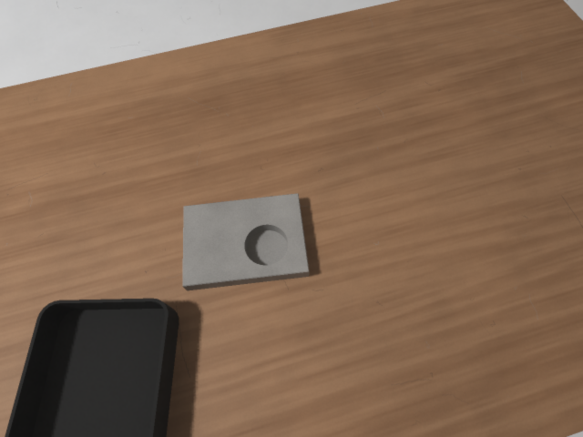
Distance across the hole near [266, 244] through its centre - 29 mm
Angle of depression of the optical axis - 64°
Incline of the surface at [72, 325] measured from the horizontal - 0°
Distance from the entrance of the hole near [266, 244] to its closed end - 10 mm
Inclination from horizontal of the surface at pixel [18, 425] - 90°
